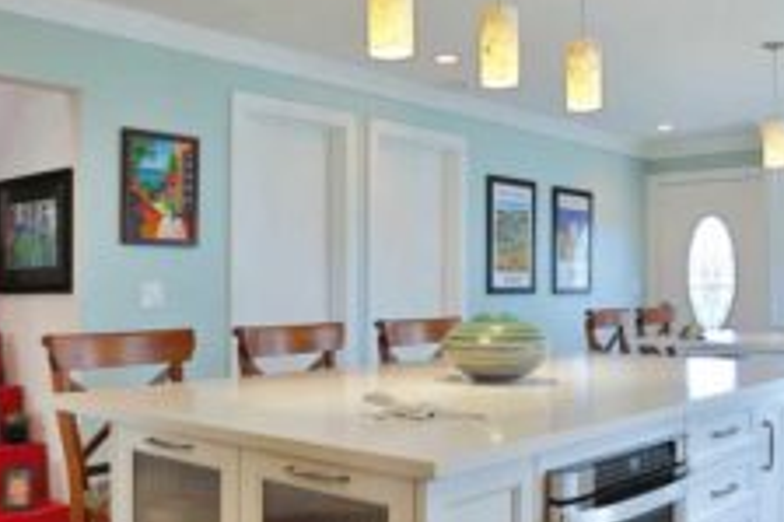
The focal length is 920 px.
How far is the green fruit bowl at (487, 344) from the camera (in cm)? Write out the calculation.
Opposite edges: (442, 348), (546, 348)
Real span ~ 28.3 cm
Span in the image = 546 - 442 = 104 px
Distance from the camera = focal length * real span / span in the image = 920 * 28.3 / 104 = 250.3 cm
